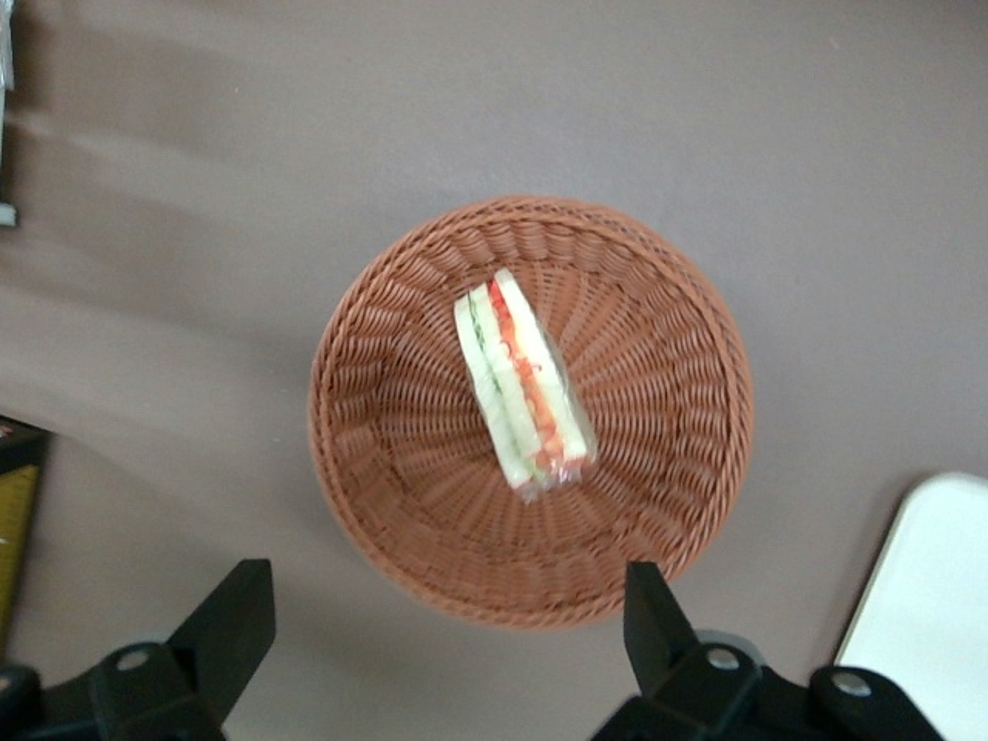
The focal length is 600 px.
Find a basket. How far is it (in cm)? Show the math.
Position in the image: (369, 494)
Opposite edges: (378, 258), (685, 566)
Apparent size = sqrt((685 - 378)^2 + (566 - 258)^2) = 435 px
Real size ≈ 28.9 cm
Depth = focal length * real size / apparent size = 600 * 28.9 / 435 = 39.9 cm
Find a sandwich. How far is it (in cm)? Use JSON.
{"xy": [522, 383], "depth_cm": 34.6}
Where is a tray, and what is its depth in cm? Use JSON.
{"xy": [942, 602], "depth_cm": 46.1}
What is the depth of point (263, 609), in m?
0.143
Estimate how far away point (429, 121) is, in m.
0.421
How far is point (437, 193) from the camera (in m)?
0.429
